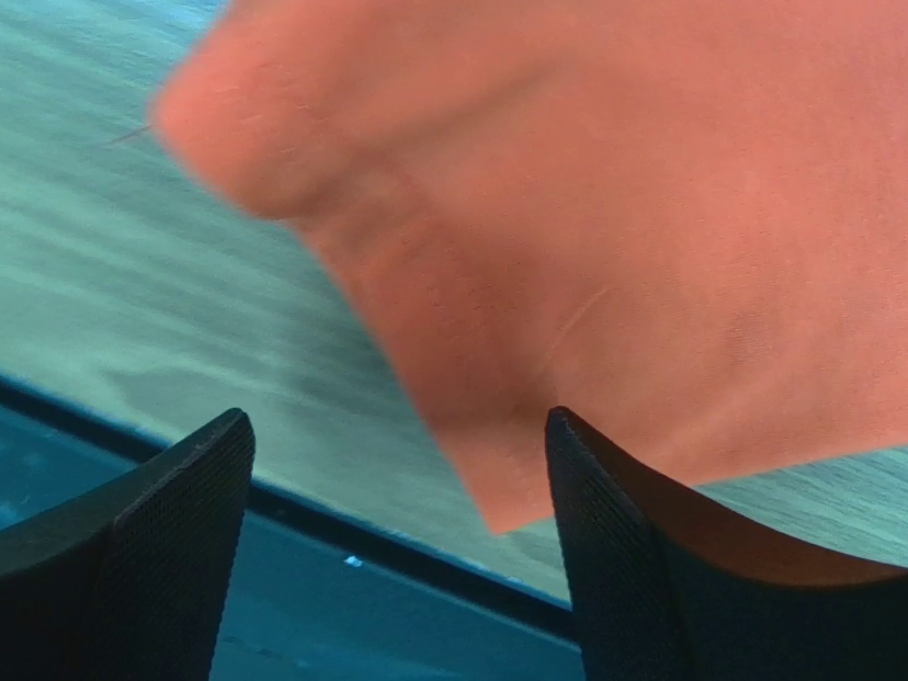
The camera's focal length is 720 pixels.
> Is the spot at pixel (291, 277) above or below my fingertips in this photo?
In the photo, the spot at pixel (291, 277) is above the fingertips.
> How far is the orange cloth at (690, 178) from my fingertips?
Looks like 7.4 cm.
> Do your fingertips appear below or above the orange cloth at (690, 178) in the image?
In the image, the fingertips are below the orange cloth at (690, 178).
